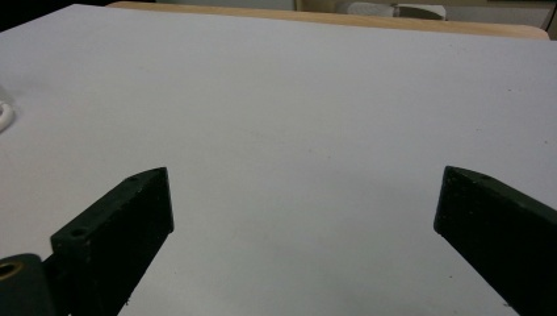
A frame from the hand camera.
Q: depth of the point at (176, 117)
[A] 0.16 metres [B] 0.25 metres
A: [B] 0.25 metres
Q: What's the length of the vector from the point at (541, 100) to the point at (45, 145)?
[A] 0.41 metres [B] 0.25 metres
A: [A] 0.41 metres
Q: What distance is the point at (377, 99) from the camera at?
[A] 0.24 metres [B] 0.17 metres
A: [A] 0.24 metres
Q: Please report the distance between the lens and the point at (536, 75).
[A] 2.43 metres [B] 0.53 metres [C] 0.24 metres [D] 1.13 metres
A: [C] 0.24 metres
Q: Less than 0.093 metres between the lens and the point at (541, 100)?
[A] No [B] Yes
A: [A] No
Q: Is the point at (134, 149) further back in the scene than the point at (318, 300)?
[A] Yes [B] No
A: [A] Yes
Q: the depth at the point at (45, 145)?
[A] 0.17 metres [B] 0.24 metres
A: [B] 0.24 metres
